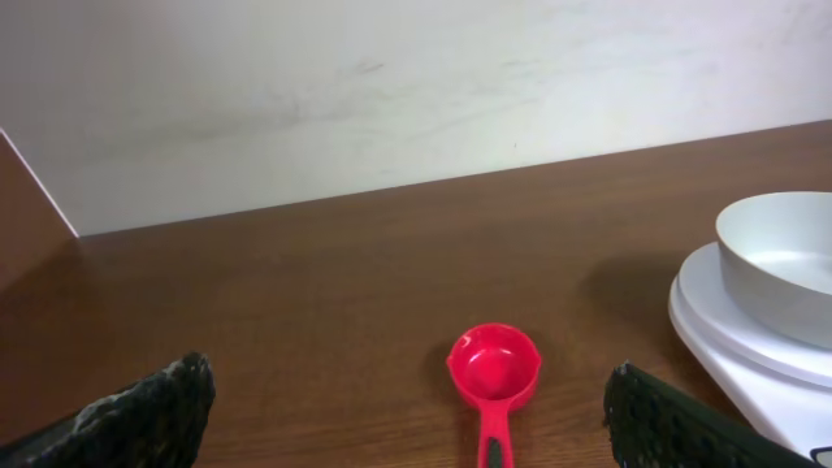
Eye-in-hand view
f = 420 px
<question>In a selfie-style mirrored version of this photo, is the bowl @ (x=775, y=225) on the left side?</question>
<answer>yes</answer>
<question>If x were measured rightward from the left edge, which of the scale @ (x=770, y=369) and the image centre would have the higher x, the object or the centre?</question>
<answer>the object</answer>
